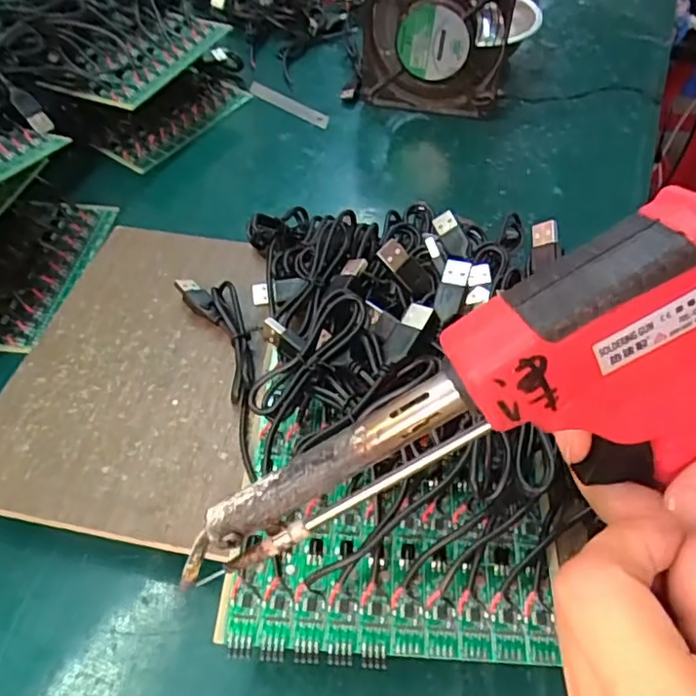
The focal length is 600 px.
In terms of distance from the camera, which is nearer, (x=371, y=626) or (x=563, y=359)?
(x=563, y=359)

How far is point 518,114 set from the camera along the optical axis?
21.07 inches

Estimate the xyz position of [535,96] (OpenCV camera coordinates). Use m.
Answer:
(0.171, -0.229, 0.545)

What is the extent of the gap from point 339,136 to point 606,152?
9.03 inches

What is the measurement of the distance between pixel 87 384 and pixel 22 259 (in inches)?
6.02

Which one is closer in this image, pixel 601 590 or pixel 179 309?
pixel 601 590

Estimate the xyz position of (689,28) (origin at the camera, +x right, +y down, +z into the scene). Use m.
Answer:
(0.453, -0.423, 0.793)

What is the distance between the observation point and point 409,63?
50.7 cm

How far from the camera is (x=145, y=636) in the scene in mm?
273

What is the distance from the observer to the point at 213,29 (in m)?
0.52

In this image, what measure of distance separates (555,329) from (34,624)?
26.9 cm

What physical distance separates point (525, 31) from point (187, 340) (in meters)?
0.45

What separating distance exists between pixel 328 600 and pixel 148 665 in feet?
0.29

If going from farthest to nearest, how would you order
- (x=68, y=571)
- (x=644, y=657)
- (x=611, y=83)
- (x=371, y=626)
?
(x=611, y=83)
(x=68, y=571)
(x=371, y=626)
(x=644, y=657)

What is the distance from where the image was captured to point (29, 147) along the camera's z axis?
39.1 cm

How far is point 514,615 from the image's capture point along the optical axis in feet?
0.81

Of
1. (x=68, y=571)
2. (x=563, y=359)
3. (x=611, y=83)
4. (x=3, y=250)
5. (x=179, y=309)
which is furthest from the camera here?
(x=611, y=83)

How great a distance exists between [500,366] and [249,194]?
0.36m

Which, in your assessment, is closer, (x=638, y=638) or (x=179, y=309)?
(x=638, y=638)

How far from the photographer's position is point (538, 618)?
247 mm

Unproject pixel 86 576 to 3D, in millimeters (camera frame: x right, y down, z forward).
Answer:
(-127, 111, 290)

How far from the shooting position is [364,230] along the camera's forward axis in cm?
35.7

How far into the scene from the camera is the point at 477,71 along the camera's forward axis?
0.53 meters
